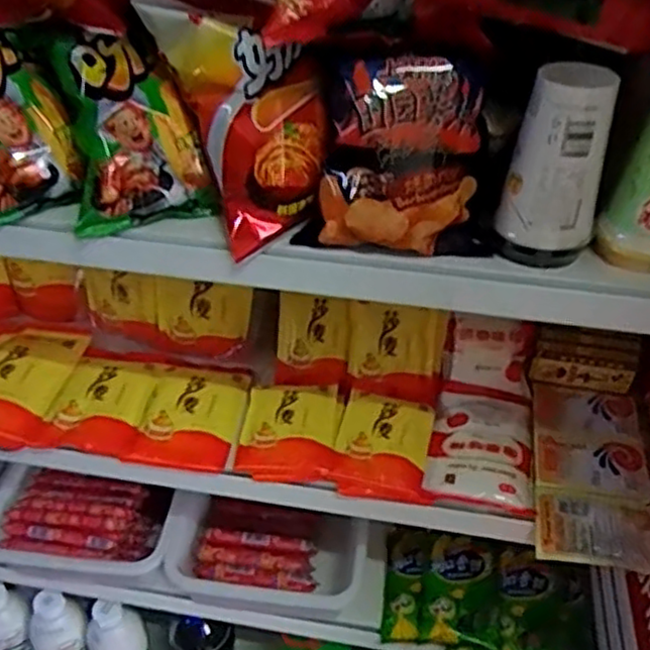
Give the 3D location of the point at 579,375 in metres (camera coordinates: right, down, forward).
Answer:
(0.308, 0.062, 0.860)

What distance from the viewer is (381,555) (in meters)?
1.035

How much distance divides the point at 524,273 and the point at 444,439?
0.956 feet

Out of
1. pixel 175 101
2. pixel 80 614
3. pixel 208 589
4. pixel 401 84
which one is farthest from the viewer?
pixel 80 614

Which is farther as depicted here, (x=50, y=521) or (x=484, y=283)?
(x=50, y=521)

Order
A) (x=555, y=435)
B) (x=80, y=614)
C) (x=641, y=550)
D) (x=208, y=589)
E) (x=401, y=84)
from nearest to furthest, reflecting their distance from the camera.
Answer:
(x=401, y=84) < (x=641, y=550) < (x=555, y=435) < (x=208, y=589) < (x=80, y=614)

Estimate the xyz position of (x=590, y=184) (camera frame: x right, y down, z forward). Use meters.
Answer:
(0.194, -0.102, 0.529)

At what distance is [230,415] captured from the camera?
827 mm

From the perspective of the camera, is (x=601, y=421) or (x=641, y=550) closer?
(x=641, y=550)

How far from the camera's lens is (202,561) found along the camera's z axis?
3.111 ft

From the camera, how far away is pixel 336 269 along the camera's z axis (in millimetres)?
578

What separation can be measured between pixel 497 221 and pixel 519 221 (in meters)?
0.022

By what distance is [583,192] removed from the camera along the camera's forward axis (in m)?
0.529

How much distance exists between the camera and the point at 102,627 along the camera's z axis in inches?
43.73

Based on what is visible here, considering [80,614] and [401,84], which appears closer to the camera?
[401,84]

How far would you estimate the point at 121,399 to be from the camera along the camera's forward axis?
0.853 meters

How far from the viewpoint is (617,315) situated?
564mm

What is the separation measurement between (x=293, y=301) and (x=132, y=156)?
320 mm

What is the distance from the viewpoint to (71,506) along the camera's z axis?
1004 millimetres

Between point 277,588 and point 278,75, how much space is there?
0.638 metres

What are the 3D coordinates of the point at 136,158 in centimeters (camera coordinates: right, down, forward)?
(-15.6, -13.7, 59.2)

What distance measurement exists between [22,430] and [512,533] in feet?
1.874

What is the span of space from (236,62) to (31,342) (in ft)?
1.899
